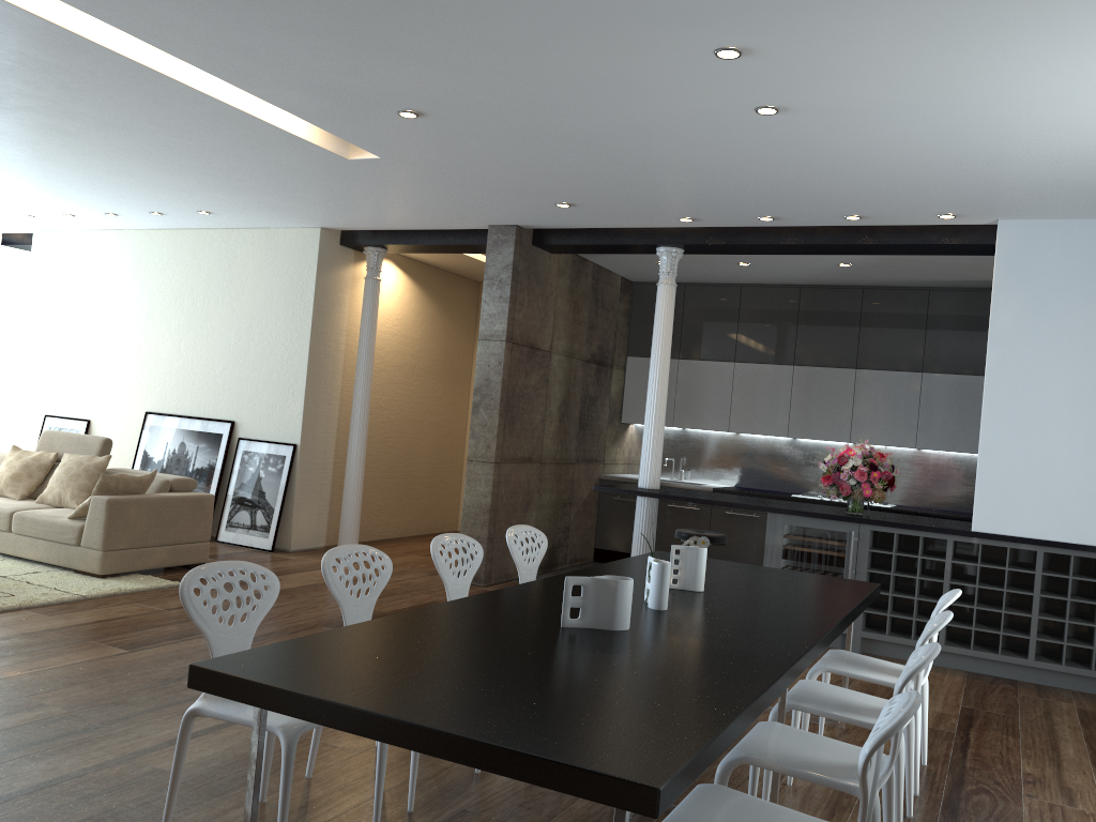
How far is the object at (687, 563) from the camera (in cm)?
407.7
